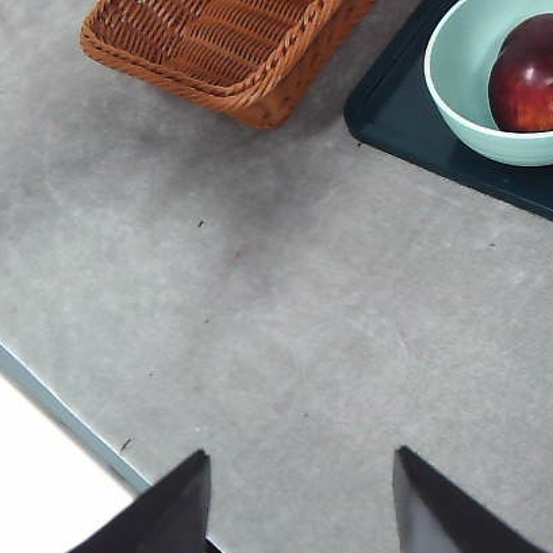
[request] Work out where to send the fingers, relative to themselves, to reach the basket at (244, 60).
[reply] 4.1 centimetres to the left, then 9.0 centimetres up, then 40.0 centimetres forward.
